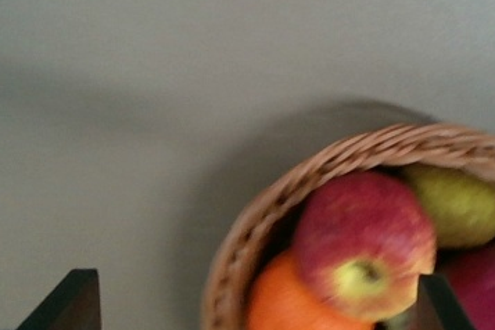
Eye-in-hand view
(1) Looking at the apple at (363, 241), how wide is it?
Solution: Around 6.9cm
